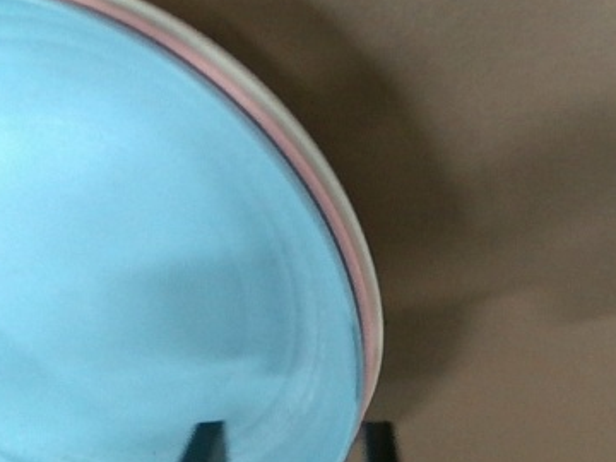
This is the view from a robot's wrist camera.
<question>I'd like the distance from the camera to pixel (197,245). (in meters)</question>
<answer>0.189 meters</answer>
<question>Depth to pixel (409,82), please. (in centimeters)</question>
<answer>17.2 centimeters</answer>
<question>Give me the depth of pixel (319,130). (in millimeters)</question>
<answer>188 millimeters</answer>
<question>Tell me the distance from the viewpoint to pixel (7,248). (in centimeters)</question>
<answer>21.2 centimeters</answer>
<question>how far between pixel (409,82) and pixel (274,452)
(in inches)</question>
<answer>4.7 inches</answer>
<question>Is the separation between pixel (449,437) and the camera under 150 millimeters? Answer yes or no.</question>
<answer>no</answer>
